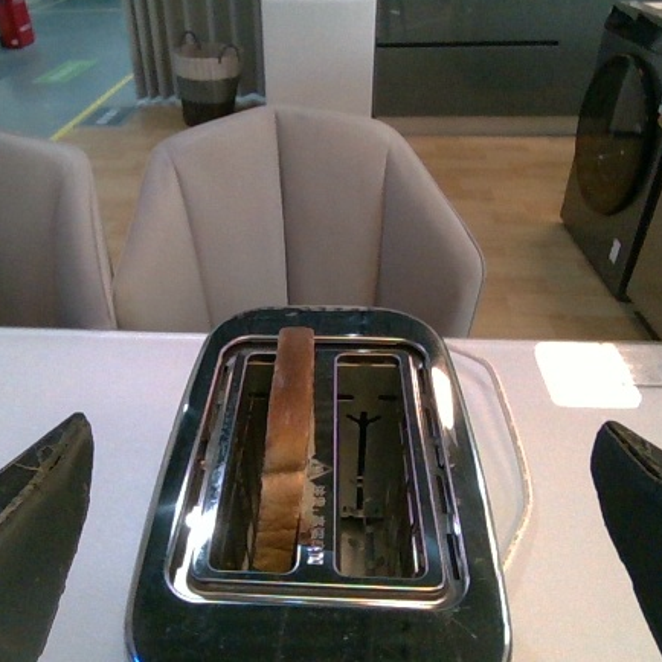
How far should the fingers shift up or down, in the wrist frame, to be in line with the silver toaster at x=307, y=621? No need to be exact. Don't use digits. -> fifteen centimetres down
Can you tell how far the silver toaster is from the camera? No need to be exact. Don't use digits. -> twenty-three centimetres
